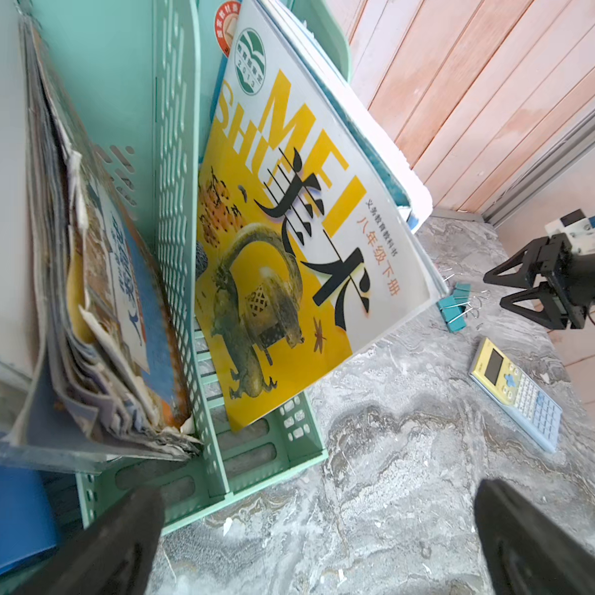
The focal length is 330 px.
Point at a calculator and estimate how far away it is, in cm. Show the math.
Position in the image: (500, 377)
Endpoints: (477, 353), (558, 434)
Apparent size = sqrt((558 - 477)^2 + (434 - 353)^2) = 115 px
Physical size ≈ 16.5 cm
Depth = focal length * physical size / apparent size = 330 * 16.5 / 115 = 47.3 cm
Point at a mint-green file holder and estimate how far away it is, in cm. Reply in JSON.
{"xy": [123, 48], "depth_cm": 20.3}
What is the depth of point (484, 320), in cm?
56.7
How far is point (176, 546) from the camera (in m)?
0.28
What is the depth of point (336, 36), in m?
0.19
